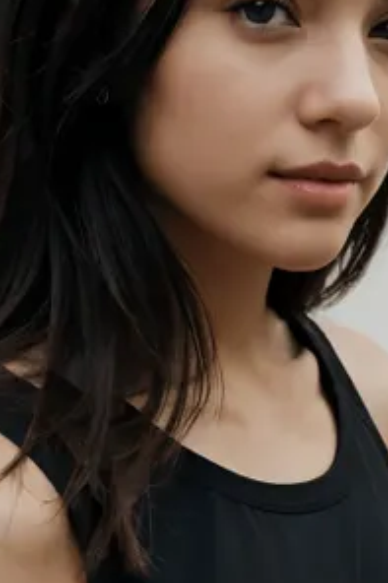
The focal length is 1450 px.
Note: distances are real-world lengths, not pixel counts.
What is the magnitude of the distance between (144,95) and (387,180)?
0.45 metres

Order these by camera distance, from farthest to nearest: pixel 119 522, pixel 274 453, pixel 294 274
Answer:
pixel 294 274 → pixel 274 453 → pixel 119 522

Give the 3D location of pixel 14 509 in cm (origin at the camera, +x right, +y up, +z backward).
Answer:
(-13, -16, -107)

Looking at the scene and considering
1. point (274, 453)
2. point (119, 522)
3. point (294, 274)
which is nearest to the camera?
point (119, 522)

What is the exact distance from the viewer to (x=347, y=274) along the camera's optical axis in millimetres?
1674

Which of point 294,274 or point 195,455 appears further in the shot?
point 294,274

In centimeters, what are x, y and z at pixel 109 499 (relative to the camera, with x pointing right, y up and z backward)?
(-7, -16, -112)

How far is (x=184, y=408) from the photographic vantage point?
4.12 ft

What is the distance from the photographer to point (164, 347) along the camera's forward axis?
126 centimetres

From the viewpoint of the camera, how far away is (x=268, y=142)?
119cm

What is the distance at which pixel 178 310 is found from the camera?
4.19ft

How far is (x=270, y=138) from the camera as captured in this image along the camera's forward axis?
1186 mm

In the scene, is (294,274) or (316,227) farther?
(294,274)

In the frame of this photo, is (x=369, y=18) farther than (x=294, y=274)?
No

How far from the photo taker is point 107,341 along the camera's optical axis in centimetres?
121

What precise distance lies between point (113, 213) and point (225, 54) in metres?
0.17

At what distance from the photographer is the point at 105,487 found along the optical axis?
3.69ft

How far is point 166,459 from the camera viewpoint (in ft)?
3.94

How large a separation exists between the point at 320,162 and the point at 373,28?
0.47 ft

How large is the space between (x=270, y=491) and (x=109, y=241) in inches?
10.2

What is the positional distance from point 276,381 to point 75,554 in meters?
0.42

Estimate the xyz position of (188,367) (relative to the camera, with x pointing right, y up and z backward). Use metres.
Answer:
(-0.01, -0.07, -1.28)

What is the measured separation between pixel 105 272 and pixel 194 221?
0.13m
